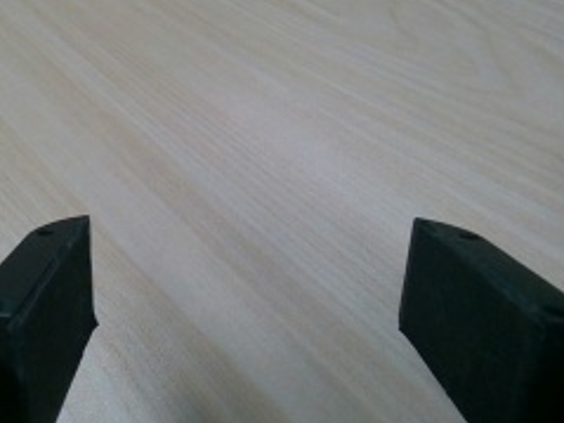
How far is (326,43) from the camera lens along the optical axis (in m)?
0.198

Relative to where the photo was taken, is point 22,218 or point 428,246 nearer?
point 428,246

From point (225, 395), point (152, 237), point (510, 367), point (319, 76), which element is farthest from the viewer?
point (319, 76)

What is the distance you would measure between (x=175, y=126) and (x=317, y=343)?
0.292 feet

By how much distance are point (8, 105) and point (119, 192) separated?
67 millimetres

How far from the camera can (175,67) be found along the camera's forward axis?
0.193 metres

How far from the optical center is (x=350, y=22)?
204 mm

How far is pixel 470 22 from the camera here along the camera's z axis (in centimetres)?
20.2

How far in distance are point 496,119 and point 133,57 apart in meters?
0.132

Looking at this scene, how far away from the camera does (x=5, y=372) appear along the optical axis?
0.063 meters

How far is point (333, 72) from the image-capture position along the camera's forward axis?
19.0 centimetres

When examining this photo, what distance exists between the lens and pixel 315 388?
12.9cm

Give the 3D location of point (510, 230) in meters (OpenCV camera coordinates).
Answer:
(0.062, 0.005, 0.154)

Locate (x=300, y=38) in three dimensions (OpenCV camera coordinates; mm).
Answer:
(7, -66, 200)

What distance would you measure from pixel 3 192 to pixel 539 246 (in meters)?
0.164

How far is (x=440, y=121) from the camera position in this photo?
0.576 feet

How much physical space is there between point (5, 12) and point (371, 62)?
16.3 cm

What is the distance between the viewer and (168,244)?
0.151 metres

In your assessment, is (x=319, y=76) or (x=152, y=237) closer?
(x=152, y=237)

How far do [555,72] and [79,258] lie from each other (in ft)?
0.554

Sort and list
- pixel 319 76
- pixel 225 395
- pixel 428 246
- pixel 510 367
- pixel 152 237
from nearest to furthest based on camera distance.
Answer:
pixel 510 367 → pixel 428 246 → pixel 225 395 → pixel 152 237 → pixel 319 76

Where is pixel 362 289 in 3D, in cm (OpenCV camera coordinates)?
(2.1, 2.1, 14.4)
